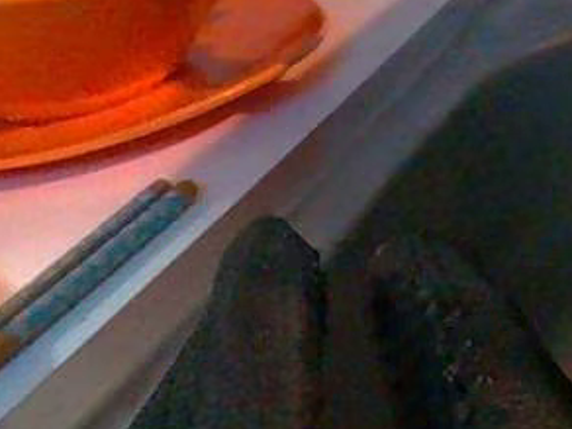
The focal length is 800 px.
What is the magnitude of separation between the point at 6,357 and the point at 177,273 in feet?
0.156

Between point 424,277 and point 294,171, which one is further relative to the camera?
point 294,171

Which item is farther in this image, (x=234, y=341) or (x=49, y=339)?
(x=49, y=339)

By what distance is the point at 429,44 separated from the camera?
0.332 m

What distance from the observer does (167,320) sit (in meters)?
0.194

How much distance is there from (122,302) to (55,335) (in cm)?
1.8

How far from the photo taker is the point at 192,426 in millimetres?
65

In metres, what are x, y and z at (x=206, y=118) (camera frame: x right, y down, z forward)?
(-0.030, -0.036, 0.301)

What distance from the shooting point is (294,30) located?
329 millimetres

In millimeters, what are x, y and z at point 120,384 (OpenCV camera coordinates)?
(-37, 38, 177)

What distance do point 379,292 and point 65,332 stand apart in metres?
0.130

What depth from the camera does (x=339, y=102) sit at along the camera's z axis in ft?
0.984

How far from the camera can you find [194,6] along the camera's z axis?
287mm

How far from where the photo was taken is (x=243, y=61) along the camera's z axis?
32.0 centimetres

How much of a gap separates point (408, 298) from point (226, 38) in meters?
0.274

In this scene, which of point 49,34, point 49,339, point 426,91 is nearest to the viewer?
point 49,339

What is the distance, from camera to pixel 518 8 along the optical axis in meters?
0.353
